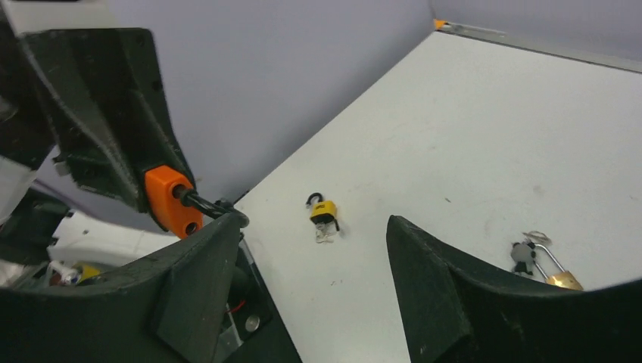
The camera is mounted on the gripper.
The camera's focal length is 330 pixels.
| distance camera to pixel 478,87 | 66.4 centimetres |
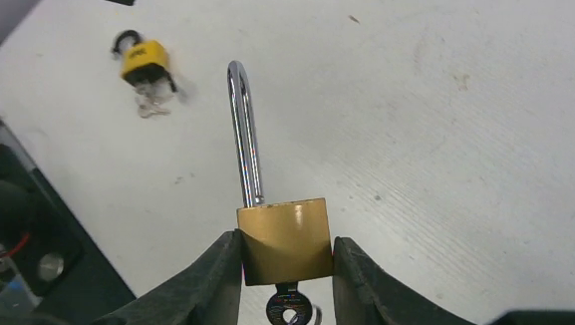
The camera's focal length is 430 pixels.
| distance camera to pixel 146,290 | 41.2 centimetres |
